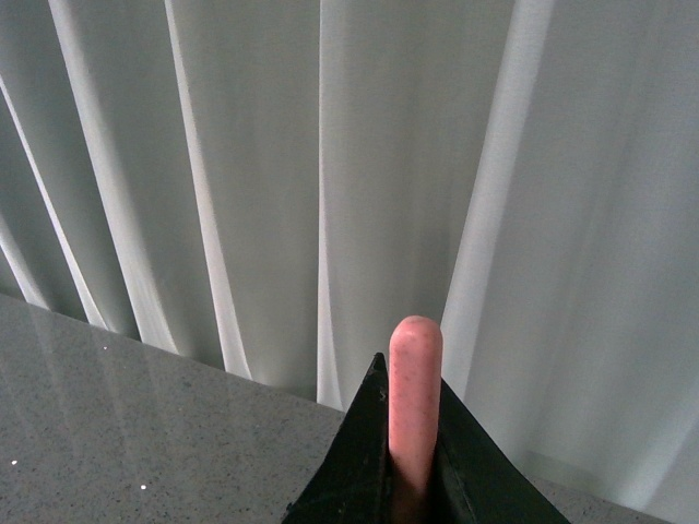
> Which has the lower depth value, the chopstick near (415,365) or point (268,233)?
The chopstick near (415,365)
> When you look at this photo, can you tell me which of the two, point (180,263) or point (581,358), is positioned farther away from the camera that took it?
Point (180,263)
> Need the farther of point (648,472) and point (99,288) from the camera.
Point (99,288)
> what is distance of point (579,397) to the camera
No need to be exact.
Approximately 0.42 m
